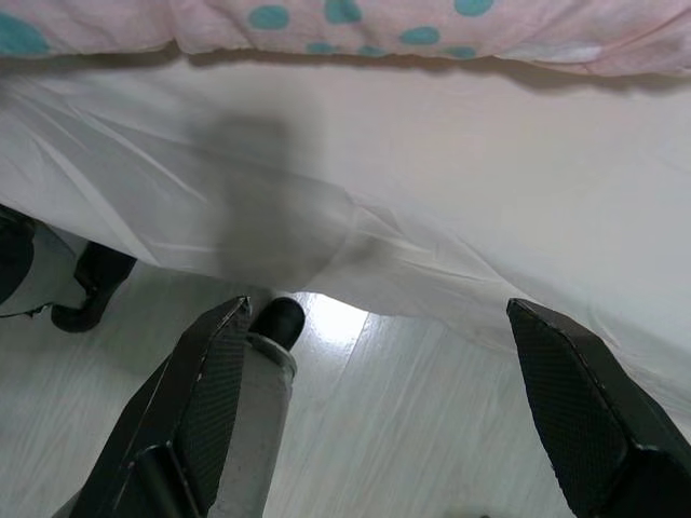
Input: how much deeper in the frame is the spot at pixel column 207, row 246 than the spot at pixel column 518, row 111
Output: Roughly 0.086 metres.
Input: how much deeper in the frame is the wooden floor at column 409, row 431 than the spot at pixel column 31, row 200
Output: Roughly 0.377 metres.
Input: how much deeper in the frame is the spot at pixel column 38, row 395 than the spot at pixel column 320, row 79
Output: Roughly 0.448 metres.
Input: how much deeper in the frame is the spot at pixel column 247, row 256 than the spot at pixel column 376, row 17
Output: Roughly 0.154 metres.
